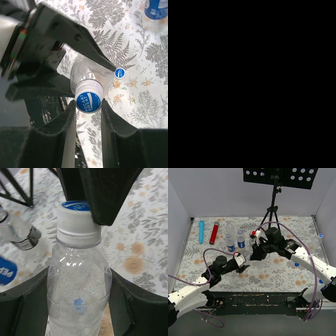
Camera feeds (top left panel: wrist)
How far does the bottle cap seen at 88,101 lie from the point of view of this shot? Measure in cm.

14.0 centimetres

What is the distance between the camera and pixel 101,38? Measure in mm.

395 millimetres

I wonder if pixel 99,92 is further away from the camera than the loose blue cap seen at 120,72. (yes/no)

No

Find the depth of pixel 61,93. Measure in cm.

18.9 centimetres

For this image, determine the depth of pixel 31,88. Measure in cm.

15.8 centimetres

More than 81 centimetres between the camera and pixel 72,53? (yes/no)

No

